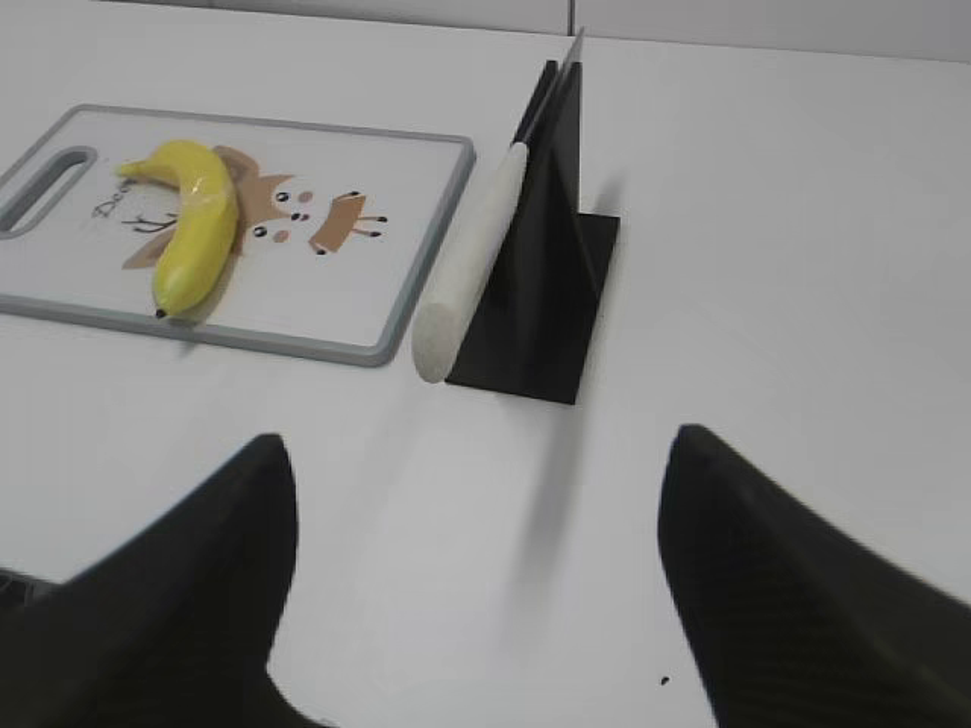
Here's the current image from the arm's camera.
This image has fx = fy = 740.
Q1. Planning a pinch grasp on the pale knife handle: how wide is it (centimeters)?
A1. 2.0 cm

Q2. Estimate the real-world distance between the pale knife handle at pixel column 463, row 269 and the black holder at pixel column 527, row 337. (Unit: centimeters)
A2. 12.7 cm

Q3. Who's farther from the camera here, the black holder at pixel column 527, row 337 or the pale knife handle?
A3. the black holder

